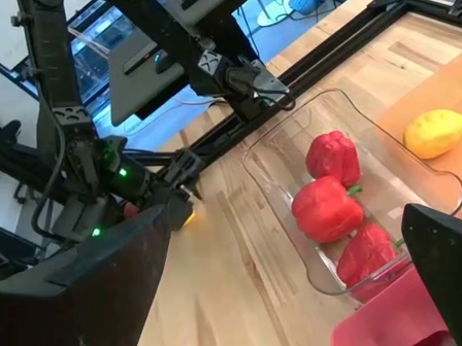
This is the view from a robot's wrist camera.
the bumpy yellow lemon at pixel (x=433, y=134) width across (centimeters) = 5.6
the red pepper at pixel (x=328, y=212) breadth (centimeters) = 7.4
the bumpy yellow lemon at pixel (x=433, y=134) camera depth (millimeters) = 412
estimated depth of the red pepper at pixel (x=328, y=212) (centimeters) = 39.9
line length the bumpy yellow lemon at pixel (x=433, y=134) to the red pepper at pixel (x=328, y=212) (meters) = 0.163
